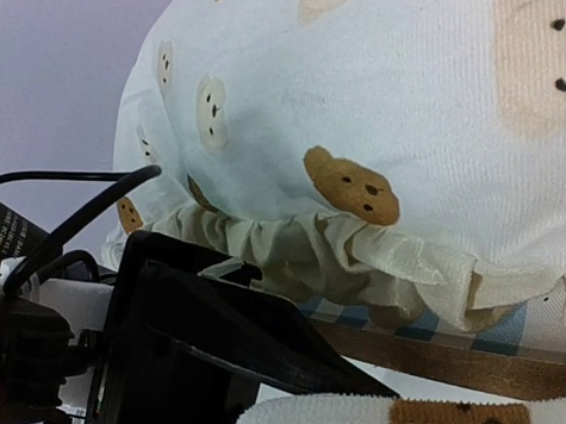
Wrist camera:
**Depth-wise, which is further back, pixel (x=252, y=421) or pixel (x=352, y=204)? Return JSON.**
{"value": "pixel (x=352, y=204)"}

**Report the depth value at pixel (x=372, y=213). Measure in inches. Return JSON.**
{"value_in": 5.6}

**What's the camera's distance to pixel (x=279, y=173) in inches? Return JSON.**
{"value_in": 6.4}

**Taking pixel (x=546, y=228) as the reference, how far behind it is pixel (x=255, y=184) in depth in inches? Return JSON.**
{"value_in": 3.9}

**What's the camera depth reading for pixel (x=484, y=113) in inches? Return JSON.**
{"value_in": 3.5}

